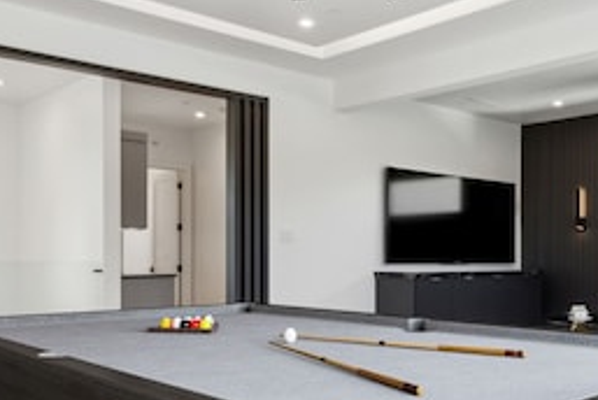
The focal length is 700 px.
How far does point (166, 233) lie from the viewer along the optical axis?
9052 mm

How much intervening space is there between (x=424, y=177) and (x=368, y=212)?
84 centimetres

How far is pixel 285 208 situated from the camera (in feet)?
20.6

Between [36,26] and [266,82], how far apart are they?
1.82m

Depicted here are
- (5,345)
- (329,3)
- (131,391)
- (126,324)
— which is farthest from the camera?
(329,3)

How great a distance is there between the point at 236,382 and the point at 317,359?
0.35 m

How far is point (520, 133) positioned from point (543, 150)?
407 mm

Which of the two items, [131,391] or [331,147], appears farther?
[331,147]

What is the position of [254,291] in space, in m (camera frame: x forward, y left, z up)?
(5.99, 0.33, -0.79)

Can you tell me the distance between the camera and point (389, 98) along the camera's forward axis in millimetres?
6192

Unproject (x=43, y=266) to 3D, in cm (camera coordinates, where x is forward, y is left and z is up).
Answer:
(601, 196, -56)

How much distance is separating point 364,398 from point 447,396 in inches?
6.5

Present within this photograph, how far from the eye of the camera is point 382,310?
6.72 meters

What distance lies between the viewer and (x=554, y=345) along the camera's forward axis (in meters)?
2.00

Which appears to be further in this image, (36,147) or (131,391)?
(36,147)

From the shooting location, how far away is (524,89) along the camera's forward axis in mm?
6678

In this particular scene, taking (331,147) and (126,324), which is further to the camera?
(331,147)

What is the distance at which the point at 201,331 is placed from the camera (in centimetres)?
275

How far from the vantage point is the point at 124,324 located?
10.3 ft

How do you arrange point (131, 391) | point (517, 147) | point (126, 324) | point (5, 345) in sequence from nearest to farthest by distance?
1. point (131, 391)
2. point (5, 345)
3. point (126, 324)
4. point (517, 147)

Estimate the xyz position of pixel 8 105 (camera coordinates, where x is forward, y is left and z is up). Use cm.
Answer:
(713, 256, 82)

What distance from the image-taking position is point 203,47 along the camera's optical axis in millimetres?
5849

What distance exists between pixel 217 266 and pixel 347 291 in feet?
8.24
